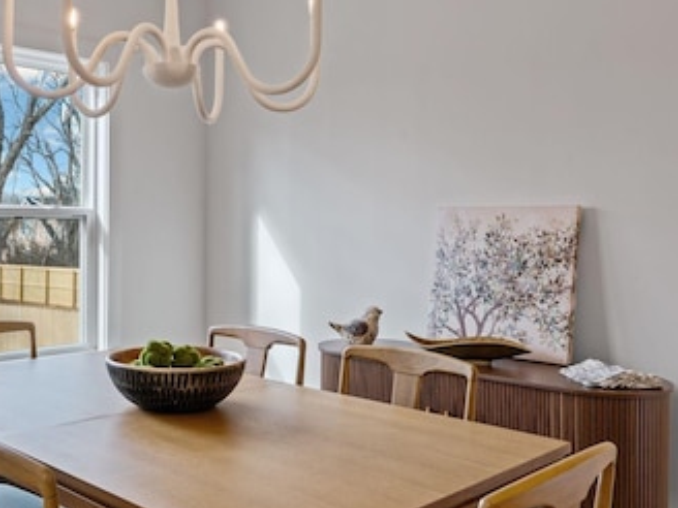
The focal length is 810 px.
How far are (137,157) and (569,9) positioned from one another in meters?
2.26

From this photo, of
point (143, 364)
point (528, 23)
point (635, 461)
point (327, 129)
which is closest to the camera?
point (143, 364)

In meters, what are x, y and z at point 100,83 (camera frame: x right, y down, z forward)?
(-0.60, -0.43, 1.96)

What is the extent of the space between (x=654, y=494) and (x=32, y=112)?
314 centimetres

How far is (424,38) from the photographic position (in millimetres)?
3731

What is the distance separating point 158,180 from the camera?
4400 millimetres

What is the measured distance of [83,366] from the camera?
2.74 m

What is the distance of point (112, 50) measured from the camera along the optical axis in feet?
13.7

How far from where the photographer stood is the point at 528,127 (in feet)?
11.3

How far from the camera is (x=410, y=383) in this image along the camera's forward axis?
8.53 ft

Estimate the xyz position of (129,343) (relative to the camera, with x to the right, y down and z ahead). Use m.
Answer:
(-1.13, 0.49, 4.29)

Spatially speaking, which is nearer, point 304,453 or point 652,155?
point 304,453

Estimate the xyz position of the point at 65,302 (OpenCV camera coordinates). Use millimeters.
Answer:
(-1424, 257, 4081)

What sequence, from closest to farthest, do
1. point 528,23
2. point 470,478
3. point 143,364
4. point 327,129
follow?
point 470,478, point 143,364, point 528,23, point 327,129

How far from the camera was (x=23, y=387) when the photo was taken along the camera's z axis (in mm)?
2383

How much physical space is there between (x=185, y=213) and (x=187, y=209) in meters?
0.03

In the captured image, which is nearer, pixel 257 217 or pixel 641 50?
pixel 641 50

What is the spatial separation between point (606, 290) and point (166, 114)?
245 centimetres

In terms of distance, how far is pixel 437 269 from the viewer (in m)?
3.66

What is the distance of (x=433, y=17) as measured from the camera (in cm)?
370

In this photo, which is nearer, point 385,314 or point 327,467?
point 327,467

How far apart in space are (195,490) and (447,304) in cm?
217

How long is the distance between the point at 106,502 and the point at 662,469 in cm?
207
